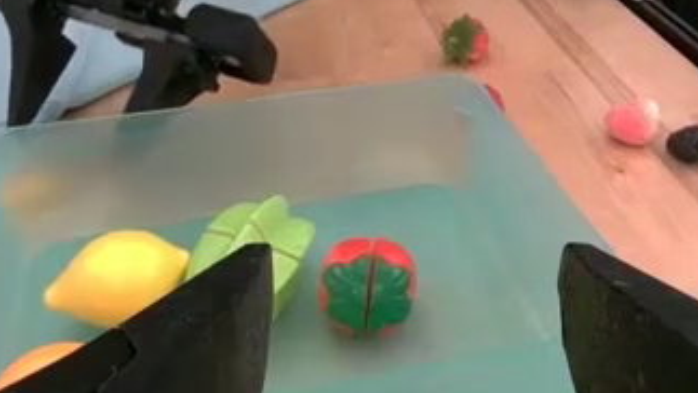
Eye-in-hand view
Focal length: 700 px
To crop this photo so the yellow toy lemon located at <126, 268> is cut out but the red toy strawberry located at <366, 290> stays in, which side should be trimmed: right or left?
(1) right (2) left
2
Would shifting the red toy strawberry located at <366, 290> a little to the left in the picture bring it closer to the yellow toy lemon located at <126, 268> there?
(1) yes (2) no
1
